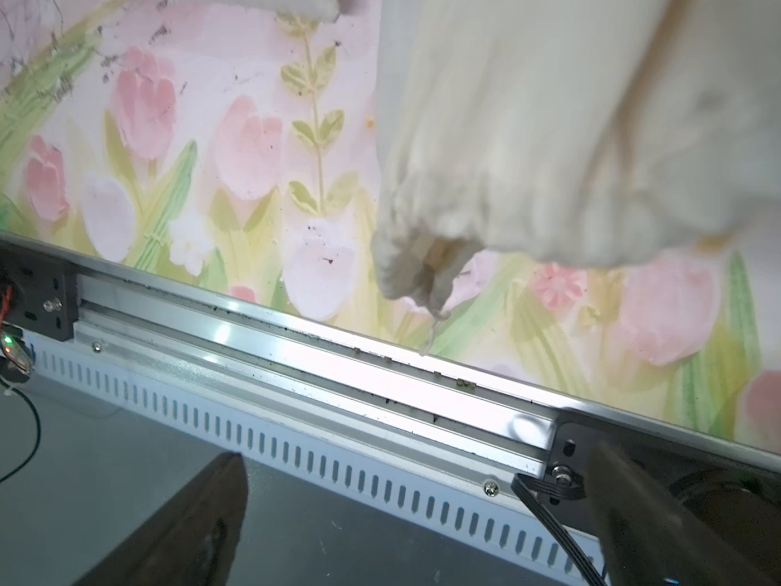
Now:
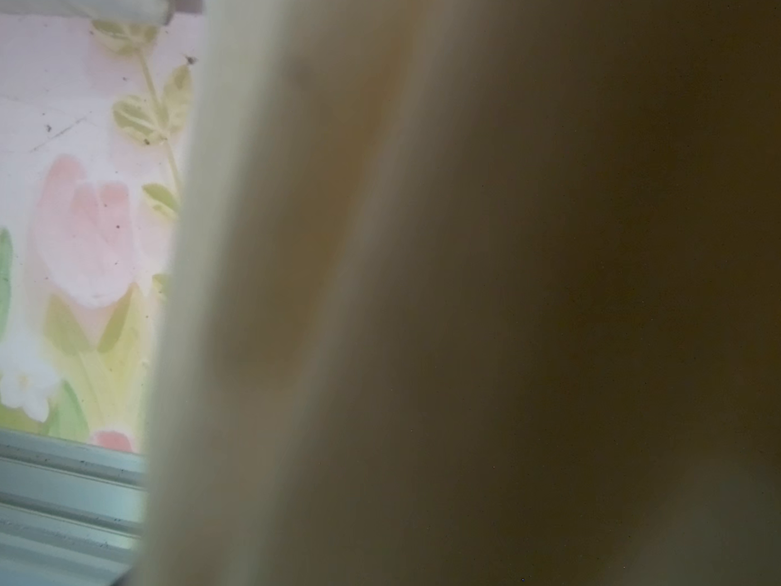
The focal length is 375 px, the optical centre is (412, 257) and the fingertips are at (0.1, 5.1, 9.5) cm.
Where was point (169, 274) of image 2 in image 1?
[300, 182]
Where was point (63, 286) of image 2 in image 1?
[227, 183]
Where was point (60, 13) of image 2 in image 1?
[265, 6]
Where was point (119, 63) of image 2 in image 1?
[289, 41]
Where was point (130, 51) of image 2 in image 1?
[298, 34]
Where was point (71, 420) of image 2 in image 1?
[216, 276]
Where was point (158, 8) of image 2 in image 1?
[333, 12]
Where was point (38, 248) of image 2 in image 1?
[214, 156]
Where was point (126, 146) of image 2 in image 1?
[285, 94]
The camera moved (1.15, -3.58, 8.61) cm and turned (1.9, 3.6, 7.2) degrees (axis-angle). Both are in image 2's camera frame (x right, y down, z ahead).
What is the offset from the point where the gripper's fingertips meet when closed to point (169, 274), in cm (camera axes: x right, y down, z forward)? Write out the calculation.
Same point in image 1: (300, 182)
Lens distortion: small
Corrected for the turn = (300, 182) rotated by (-1.9, -3.6, -7.2) degrees = (267, 210)
Shift in x = 267 - 169 = 98 px
Pixels from centre = 267 - 412 = -145 px
Depth = (focal length * move right - pixels from centre * move ahead) / shift = (375 * 1.15 - (-145) * 8.61) / 98 = (431.25 - (-1248.45)) / 98 = 1679.7 / 98 = 17.1 cm
Right of the camera = (x - centre x) * depth / focal length = (169 - 412) * 17.1 / 375 = -11.1 cm
Down from the camera = (y - centre y) * depth / focal length = (274 - 257) * 17.1 / 375 = 0.8 cm
Offset = (right, down, depth) - fingertips = (-11.1, 0.8, 17.1) - (0.1, 5.1, 9.5) = (-11.2, -4.3, 7.6) cm
Would the fingertips close on that exact spot? no
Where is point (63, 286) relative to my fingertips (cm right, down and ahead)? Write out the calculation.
Same point in image 1: (227, 183)
Lens distortion: small
Corrected for the turn = (227, 183) rotated by (-1.9, -3.6, -7.2) degrees = (190, 219)
Shift in x = 190 - 63 = 127 px
Pixels from centre = 190 - 412 = -222 px
Depth = (focal length * move right - pixels from centre * move ahead) / shift = (375 * 1.15 - (-222) * 8.61) / 127 = (431.25 - (-1911.42)) / 127 = 2342.67 / 127 = 18.4 cm
Right of the camera = (x - centre x) * depth / focal length = (63 - 412) * 18.4 / 375 = -17.1 cm
Down from the camera = (y - centre y) * depth / focal length = (286 - 257) * 18.4 / 375 = 1.4 cm
Offset = (right, down, depth) - fingertips = (-17.1, 1.4, 18.4) - (0.1, 5.1, 9.5) = (-17.2, -3.7, 8.9) cm
Would the fingertips close on that exact spot? no
